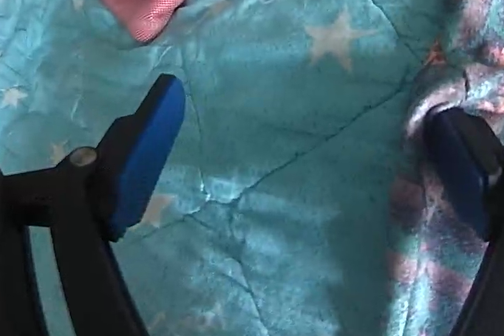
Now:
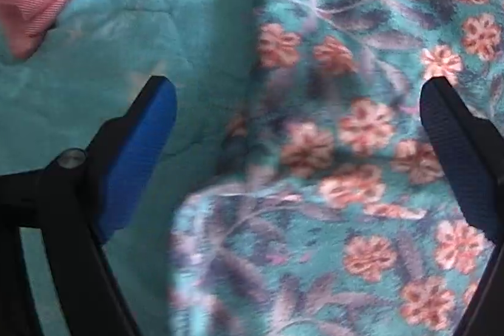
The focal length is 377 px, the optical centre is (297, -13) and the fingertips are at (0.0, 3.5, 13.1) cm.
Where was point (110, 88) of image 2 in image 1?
[280, 47]
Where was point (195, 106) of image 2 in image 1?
[392, 48]
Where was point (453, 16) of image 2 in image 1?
out of view
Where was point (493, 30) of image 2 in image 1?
out of view
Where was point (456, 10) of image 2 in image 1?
out of view
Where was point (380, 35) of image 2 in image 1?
out of view
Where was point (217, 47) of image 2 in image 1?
out of view
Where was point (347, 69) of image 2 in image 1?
out of view
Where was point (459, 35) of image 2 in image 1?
out of view
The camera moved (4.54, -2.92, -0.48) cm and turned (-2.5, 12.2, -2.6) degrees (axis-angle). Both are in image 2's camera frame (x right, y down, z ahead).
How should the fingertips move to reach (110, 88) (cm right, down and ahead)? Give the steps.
Same point in image 1: (280, 47)
Lens distortion: too large to triangulate
Depth ≈ 15.2 cm
Right of the camera ≈ -8.5 cm
Down from the camera ≈ 4.6 cm
From the fingertips = (right, down, depth) - fingertips = (-8.5, 4.6, 15.2) - (0.0, 3.5, 13.1) = (-8.5, 1.1, 2.1) cm
Would the fingertips close on that exact spot? no
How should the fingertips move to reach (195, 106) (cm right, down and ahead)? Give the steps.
Same point in image 1: (392, 48)
Lens distortion: too large to triangulate
Depth ≈ 13.9 cm
Right of the camera ≈ -4.0 cm
Down from the camera ≈ 4.6 cm
From the fingertips = (right, down, depth) - fingertips = (-4.0, 4.6, 13.9) - (0.0, 3.5, 13.1) = (-4.0, 1.1, 0.8) cm
Would the fingertips close on that exact spot? maybe
